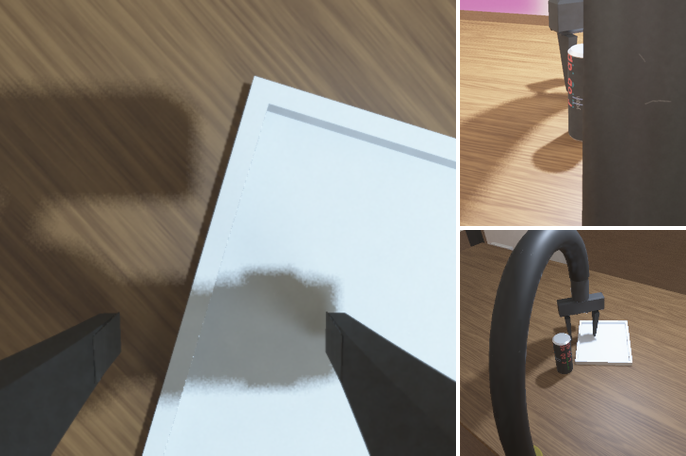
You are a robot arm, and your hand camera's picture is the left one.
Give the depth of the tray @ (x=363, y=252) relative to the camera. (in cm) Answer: 15.1 centimetres
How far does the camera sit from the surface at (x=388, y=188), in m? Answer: 0.149 metres
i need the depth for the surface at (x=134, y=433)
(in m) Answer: 0.164 metres
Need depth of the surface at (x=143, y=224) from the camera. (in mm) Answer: 157 millimetres
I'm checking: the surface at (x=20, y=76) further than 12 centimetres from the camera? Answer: Yes
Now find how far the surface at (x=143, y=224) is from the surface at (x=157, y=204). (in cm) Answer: 1.0 centimetres
